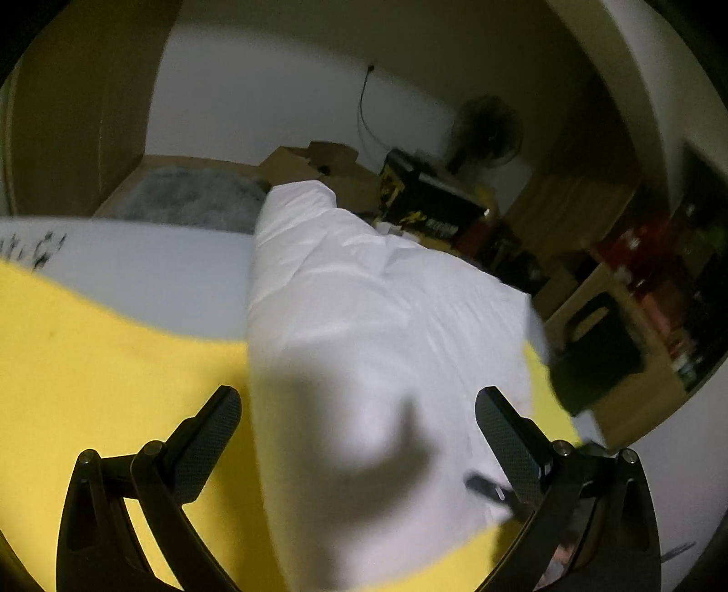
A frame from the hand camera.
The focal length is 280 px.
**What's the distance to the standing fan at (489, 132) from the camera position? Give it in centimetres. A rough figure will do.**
About 120 centimetres

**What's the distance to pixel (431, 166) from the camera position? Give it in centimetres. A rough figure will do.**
About 143 centimetres

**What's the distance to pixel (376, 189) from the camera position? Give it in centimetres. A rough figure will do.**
About 136 centimetres

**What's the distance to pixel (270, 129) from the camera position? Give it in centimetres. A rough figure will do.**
About 131 centimetres

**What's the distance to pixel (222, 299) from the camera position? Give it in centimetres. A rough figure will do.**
About 34 centimetres

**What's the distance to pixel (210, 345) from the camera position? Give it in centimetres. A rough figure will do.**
About 29 centimetres

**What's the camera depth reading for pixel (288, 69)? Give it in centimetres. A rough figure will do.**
About 106 centimetres

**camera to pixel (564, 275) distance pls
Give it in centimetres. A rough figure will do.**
About 140 centimetres

